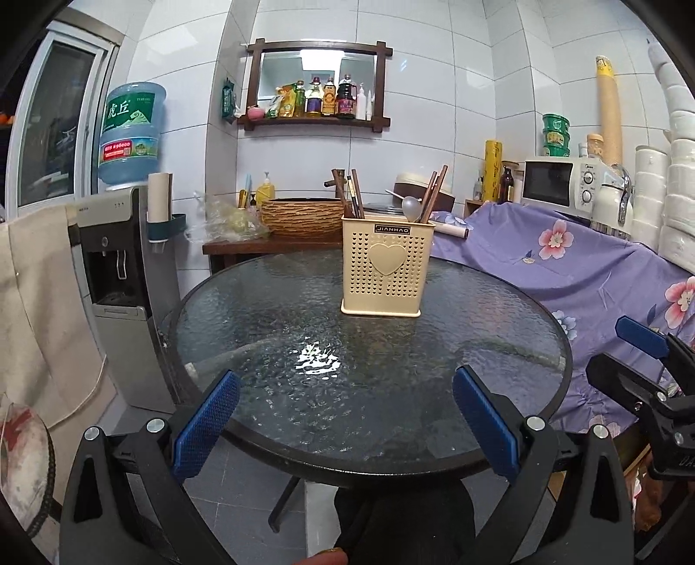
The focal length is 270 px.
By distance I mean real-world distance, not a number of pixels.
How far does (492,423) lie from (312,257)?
73.3 centimetres

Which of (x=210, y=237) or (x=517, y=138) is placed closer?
(x=210, y=237)

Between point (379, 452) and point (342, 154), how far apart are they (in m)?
1.353

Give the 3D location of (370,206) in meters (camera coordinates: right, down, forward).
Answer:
(0.091, -0.338, 1.010)

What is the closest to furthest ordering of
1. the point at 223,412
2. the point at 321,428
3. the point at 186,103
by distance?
the point at 223,412 < the point at 321,428 < the point at 186,103

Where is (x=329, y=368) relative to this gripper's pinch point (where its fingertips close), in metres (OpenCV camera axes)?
(-0.021, 0.056, 0.179)

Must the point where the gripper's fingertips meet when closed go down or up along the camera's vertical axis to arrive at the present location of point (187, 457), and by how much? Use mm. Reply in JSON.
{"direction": "down", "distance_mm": 17}

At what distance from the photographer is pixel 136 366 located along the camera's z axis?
805mm

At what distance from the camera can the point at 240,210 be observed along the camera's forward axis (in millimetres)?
1005

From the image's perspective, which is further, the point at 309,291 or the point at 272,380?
the point at 309,291

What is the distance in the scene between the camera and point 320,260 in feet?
2.443

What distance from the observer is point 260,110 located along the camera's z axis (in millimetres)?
1028

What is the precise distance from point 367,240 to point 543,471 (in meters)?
0.370

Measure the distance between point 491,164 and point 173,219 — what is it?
149.5 centimetres

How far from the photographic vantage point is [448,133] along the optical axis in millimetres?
1242

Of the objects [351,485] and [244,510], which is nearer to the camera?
[351,485]

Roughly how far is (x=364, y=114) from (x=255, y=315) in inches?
46.05

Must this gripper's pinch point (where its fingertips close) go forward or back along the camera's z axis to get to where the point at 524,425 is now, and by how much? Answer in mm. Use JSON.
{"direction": "back", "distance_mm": 67}

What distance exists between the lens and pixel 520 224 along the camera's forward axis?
94.1 centimetres

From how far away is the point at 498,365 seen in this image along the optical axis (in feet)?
1.032

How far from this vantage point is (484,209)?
116.9cm

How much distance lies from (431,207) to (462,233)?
0.571 meters

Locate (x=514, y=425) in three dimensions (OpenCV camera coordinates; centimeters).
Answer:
(5.4, 4.3, 6.5)

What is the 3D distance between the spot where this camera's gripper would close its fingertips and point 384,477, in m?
0.124

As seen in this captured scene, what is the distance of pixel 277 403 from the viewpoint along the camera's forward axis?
0.248 meters

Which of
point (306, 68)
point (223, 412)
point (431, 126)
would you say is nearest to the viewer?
point (223, 412)

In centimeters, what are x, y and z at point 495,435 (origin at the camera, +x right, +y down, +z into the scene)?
(4.9, 4.7, 6.9)
